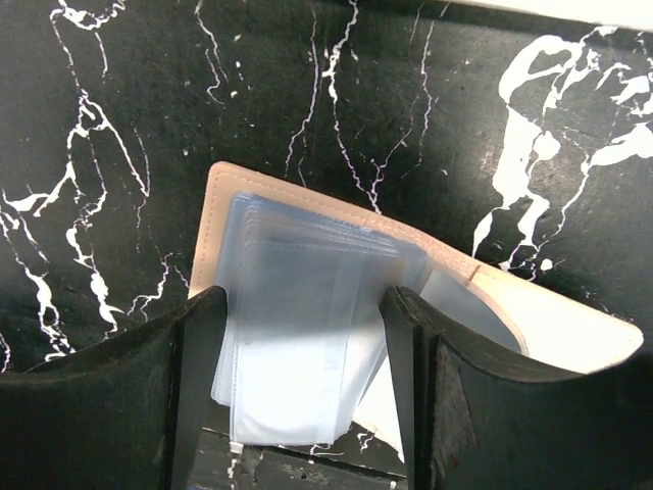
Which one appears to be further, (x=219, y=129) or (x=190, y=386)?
(x=219, y=129)

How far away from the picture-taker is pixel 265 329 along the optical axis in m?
0.16

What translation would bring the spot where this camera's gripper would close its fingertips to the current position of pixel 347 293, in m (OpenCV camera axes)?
(0.016, 0.000, 0.001)

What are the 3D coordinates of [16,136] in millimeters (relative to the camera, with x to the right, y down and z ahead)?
(-120, -44, 154)

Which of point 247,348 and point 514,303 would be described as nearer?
point 514,303

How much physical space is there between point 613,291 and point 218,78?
156mm

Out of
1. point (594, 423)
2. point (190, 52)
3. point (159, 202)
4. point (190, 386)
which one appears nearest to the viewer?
point (594, 423)

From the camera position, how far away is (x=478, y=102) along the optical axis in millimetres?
120

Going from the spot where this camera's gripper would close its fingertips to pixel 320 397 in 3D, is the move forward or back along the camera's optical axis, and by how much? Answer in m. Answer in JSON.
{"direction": "forward", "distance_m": 0.021}

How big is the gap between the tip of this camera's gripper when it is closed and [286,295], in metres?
0.008

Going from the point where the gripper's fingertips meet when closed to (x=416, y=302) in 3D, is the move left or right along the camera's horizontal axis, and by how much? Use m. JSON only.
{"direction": "right", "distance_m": 0.035}

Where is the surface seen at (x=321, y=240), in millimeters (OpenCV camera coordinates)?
(-2, -3, 142)

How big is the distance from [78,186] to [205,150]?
6.0 centimetres

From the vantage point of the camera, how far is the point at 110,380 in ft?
0.21

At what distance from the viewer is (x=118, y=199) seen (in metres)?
0.16

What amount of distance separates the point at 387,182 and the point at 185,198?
7.7 centimetres

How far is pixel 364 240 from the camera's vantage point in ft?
0.47

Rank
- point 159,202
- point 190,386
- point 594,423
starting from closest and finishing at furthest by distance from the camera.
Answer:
point 594,423, point 190,386, point 159,202

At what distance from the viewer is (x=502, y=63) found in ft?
0.37

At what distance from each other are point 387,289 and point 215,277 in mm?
69

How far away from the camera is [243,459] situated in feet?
0.79

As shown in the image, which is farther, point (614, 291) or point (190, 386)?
point (614, 291)

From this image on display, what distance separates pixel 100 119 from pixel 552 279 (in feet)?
0.57

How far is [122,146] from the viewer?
0.15 meters

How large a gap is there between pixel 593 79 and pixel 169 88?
0.427ft

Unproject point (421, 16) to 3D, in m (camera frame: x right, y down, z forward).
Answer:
(0.027, -0.065, 0.112)

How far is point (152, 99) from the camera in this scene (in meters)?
0.14
